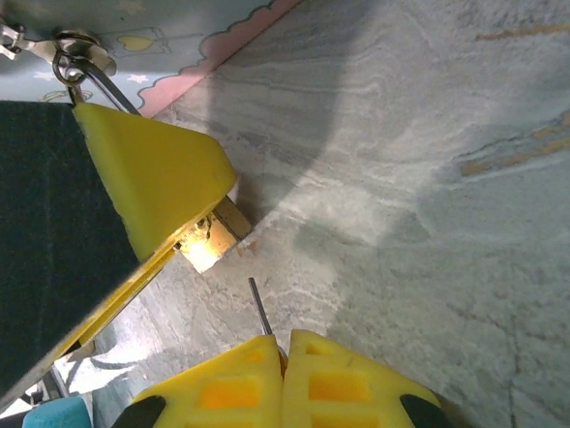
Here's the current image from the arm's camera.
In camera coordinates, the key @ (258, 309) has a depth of 112mm.
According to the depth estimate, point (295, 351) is 81mm from the camera.
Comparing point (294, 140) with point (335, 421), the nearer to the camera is point (335, 421).
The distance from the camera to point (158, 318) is 173mm.
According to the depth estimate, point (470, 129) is 66mm from the camera.
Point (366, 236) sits 84mm from the camera.
